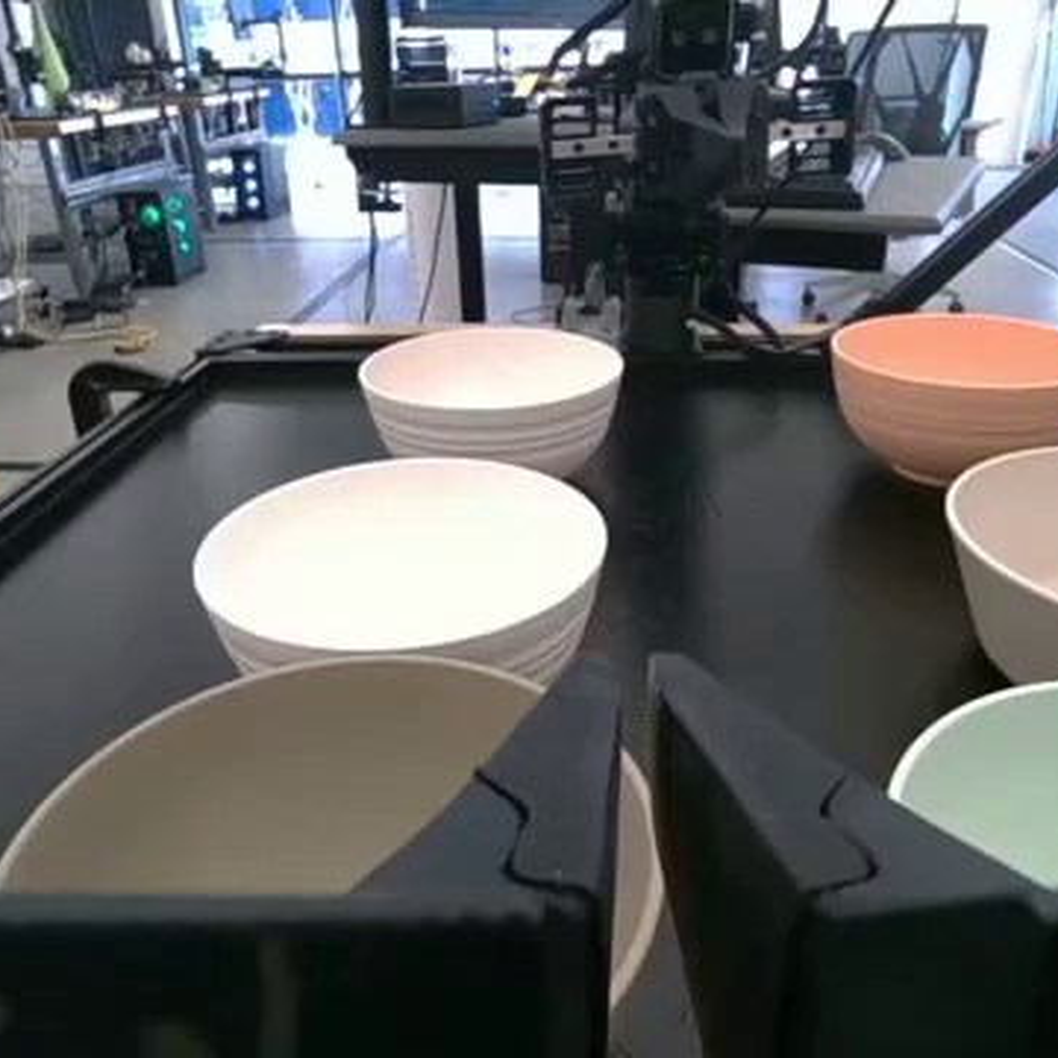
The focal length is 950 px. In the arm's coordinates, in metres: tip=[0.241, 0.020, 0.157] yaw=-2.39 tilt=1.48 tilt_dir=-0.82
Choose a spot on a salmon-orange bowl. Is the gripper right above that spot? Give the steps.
Salmon-orange bowl: at (959, 407)
Spot straight below the gripper: below the image
Gap right in the image ≈ 0.204 m
Gap up in the image ≈ 0.387 m
Image right, in the arm's axes = (cos(yaw), sin(yaw)) = (cos(-2.39), sin(-2.39)) = (-0.731, -0.683)
Image up, in the arm's axes = (-sin(yaw), cos(yaw)) = (0.683, -0.731)
Move = gap right × image right + gap up × image up = 0.204 × (-0.731, -0.683) + 0.387 × (0.683, -0.731) = (0.115, -0.422) m
New position = tip + move = (0.241, 0.020) + (0.115, -0.422) = (0.356, -0.402) m
Length of the move = √(0.115² + (-0.422)²) = 0.437 m
Lined up (within 0.02 m)? 0.437 ≥ 0.02, so no
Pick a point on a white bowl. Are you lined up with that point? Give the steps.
White bowl: at (409, 556)
Spot straight below the gripper: below the image
Gap right in the image ≈ -0.072 m
Gap up in the image ≈ 0.280 m
Image right, in the arm's axes = (cos(yaw), sin(yaw)) = (cos(-2.39), sin(-2.39)) = (-0.731, -0.683)
Image up, in the arm's axes = (-sin(yaw), cos(yaw)) = (0.683, -0.731)
Move = gap right × image right + gap up × image up = -0.072 × (-0.731, -0.683) + 0.280 × (0.683, -0.731) = (0.244, -0.156) m
New position = tip + move = (0.241, 0.020) + (0.244, -0.156) = (0.485, -0.136) m
Length of the move = √(0.244² + (-0.156)²) = 0.290 m
Lined up (within 0.02 m)? 0.290 ≥ 0.02, so no
